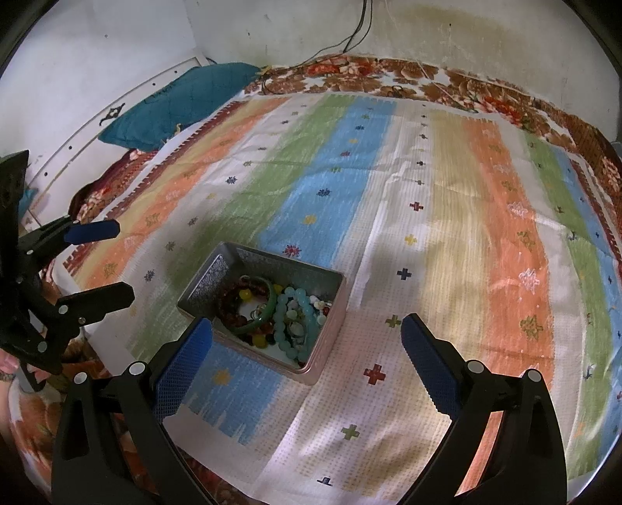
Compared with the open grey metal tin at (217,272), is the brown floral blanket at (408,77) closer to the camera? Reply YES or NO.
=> NO
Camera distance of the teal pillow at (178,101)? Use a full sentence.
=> The distance between the lens and the teal pillow at (178,101) is 63.5cm.
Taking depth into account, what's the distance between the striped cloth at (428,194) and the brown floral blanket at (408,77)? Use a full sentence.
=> distance from the striped cloth at (428,194) to the brown floral blanket at (408,77) is roughly 63.4cm
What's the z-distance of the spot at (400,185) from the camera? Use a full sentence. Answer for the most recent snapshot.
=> The scene depth at the spot at (400,185) is 34.2cm.
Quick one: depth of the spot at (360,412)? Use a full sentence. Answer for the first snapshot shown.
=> The depth of the spot at (360,412) is 17.5cm.
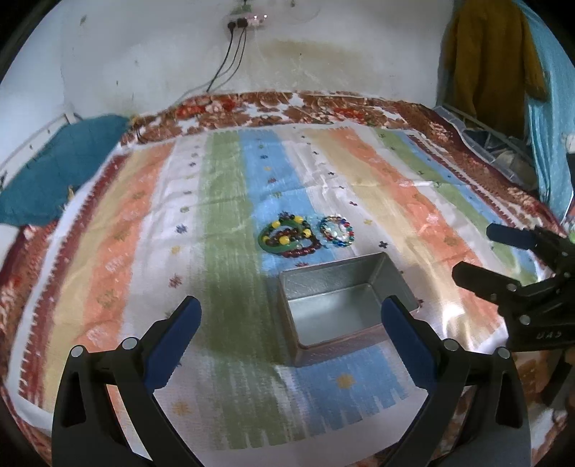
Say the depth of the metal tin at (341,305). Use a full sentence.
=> The distance from the camera to the metal tin at (341,305) is 27.8cm.
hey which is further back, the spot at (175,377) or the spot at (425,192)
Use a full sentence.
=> For the spot at (175,377) versus the spot at (425,192), the deeper object is the spot at (425,192).
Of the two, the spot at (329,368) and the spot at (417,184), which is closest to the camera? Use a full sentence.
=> Of the spot at (329,368) and the spot at (417,184), the shallower in depth is the spot at (329,368).
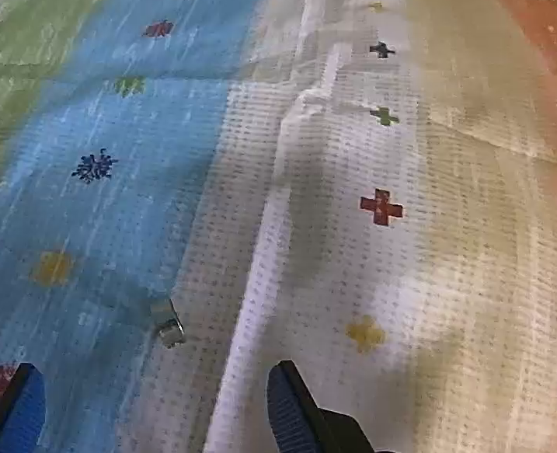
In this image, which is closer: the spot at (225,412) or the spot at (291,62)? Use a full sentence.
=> In the depth comparison of the spot at (225,412) and the spot at (291,62), the closer one is the spot at (225,412).
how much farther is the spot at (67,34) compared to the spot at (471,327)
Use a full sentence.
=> Relative to the camera, the spot at (67,34) is deeper than the spot at (471,327) by 9.0cm.
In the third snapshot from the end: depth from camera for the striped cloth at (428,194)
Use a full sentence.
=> The range from the camera to the striped cloth at (428,194) is 32.1cm.
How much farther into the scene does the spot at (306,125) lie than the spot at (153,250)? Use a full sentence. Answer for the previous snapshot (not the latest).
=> How much farther the spot at (306,125) is than the spot at (153,250) from the camera: 42.9cm.
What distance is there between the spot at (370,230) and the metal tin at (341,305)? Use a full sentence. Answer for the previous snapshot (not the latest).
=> From the spot at (370,230) to the metal tin at (341,305) it is 16.5cm.
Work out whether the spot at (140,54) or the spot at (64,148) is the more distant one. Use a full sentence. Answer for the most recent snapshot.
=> Comparing the spot at (64,148) and the spot at (140,54), the more distant object is the spot at (140,54).
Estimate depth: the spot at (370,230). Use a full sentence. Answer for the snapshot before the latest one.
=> The depth of the spot at (370,230) is 38.2cm.
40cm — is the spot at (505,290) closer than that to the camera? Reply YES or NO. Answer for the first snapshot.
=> YES
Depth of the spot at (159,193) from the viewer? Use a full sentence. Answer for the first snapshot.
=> The spot at (159,193) appears at a camera distance of 45.4cm.
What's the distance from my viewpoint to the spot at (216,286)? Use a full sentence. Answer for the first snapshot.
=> The range from the camera to the spot at (216,286) is 25.1cm.
